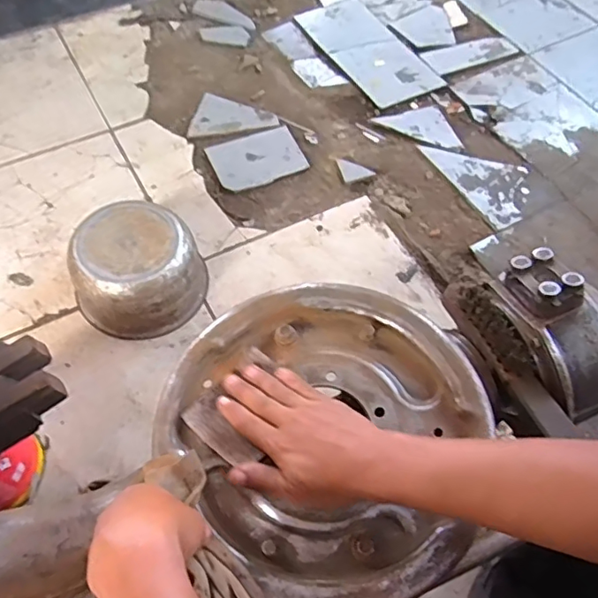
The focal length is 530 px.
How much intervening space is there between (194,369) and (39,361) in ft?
0.889

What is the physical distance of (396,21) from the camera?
1423mm

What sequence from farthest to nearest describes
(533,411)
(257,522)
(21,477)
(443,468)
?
(21,477) → (533,411) → (257,522) → (443,468)

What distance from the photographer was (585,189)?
1141 millimetres

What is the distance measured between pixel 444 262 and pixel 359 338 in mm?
557

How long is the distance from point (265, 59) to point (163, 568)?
126.0cm

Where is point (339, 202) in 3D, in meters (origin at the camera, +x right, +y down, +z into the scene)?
(0.081, -0.190, 1.107)

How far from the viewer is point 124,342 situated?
2.989ft

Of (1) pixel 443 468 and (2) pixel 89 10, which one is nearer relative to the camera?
(1) pixel 443 468

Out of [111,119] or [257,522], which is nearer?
[257,522]

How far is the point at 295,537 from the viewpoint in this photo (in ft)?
1.438

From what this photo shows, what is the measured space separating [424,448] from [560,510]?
0.098 metres

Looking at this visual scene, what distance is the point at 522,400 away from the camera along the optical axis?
0.513m

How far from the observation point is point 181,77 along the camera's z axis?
1.265 meters

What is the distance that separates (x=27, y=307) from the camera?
932 millimetres

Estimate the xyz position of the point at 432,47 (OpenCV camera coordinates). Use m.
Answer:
(0.324, -0.607, 1.381)

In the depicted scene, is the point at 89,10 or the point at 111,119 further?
the point at 89,10

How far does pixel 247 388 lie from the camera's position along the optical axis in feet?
1.588

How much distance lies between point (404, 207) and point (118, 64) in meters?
0.736

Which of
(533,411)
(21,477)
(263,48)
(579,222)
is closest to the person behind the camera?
(533,411)

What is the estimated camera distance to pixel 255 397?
47.8 cm

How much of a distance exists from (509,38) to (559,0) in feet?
0.739

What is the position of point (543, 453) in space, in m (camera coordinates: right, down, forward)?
(0.168, 0.108, 0.361)
